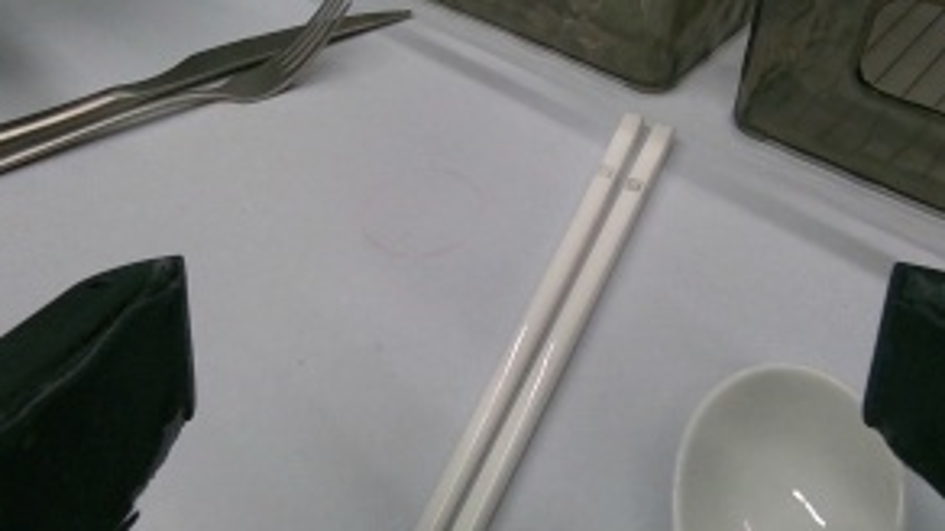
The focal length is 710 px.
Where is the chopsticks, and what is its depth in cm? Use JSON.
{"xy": [548, 338], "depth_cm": 18.6}
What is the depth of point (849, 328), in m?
0.179
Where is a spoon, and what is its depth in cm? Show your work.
Position in the image: (781, 503)
Opposite edges: (674, 490), (904, 490)
Size in pixels = 904 - 674 = 230 px
Physical size ≈ 4.4 cm
Distance from the camera = focal length · physical size / size in pixels = 710 · 4.4 / 230 = 13.6 cm
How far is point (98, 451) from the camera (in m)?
0.066
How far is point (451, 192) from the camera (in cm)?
23.0
